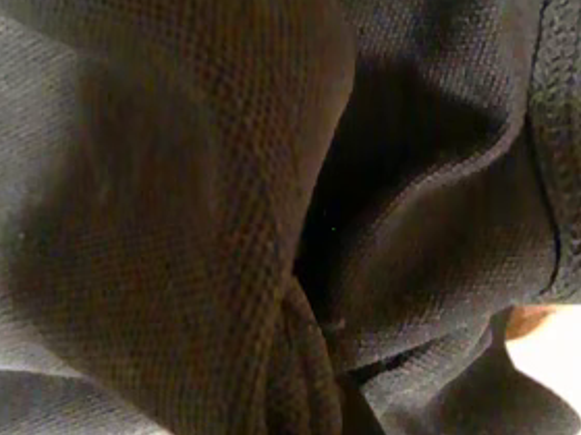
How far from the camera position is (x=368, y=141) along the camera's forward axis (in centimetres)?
10.7

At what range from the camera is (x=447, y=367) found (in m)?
0.129

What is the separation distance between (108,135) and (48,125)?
1.2cm

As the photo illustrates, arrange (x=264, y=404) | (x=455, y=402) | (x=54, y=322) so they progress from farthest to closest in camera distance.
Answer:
(x=455, y=402)
(x=54, y=322)
(x=264, y=404)

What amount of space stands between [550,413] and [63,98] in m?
0.113

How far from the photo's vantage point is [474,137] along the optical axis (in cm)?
10.5

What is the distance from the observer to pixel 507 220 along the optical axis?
11.2cm

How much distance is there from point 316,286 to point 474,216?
0.094 feet

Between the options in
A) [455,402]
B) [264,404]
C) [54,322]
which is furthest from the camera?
[455,402]

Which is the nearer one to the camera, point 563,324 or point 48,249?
point 48,249

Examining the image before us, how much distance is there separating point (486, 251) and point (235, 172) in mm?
48

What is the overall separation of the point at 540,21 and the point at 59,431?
0.120 metres

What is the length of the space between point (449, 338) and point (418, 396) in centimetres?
1.9

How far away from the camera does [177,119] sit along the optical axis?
92 millimetres

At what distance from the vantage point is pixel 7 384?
14.2cm

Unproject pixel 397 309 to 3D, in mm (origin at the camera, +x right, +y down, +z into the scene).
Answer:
(18, 15, 113)

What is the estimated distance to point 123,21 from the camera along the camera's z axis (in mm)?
88

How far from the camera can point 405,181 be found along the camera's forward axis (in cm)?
10.7

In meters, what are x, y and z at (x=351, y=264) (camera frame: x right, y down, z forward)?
(0.010, 0.007, 0.108)

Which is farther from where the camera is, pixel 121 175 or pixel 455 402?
pixel 455 402

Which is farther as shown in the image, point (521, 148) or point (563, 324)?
point (563, 324)

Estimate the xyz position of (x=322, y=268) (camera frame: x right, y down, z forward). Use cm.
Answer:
(0.5, 0.8, 11.0)

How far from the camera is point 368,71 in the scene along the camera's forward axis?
0.102 meters
